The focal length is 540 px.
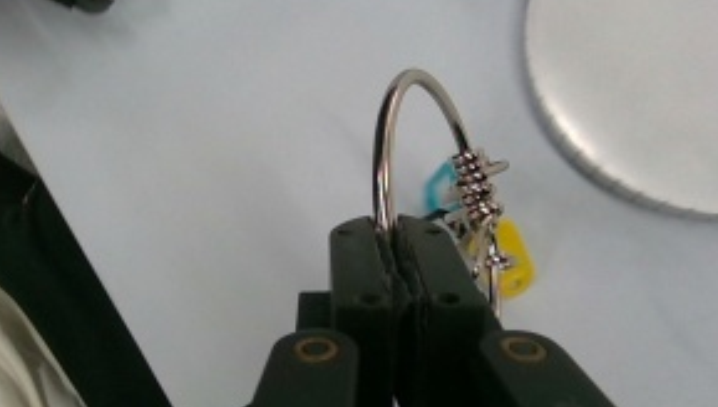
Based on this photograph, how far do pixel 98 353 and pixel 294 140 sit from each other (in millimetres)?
241

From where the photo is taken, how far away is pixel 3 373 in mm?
370

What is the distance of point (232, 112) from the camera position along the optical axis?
0.306 metres

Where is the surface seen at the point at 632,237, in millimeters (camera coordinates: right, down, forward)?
(121, 15, 242)

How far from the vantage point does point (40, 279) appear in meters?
0.425

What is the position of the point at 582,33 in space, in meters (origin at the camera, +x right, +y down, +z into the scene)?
(0.100, -0.076, 0.249)

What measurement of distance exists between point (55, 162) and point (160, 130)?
0.258 ft

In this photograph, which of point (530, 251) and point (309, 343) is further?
point (530, 251)

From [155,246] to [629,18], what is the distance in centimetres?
26.6

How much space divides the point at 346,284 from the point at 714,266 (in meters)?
0.212

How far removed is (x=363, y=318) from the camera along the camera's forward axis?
0.078 m

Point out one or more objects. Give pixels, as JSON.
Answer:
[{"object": "key ring", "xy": [421, 140]}, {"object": "tags", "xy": [510, 264]}]

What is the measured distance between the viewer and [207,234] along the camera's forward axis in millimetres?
298

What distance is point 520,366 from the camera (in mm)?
68

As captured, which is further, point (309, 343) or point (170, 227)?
point (170, 227)

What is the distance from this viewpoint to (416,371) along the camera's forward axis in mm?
80

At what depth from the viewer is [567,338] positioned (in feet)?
0.793
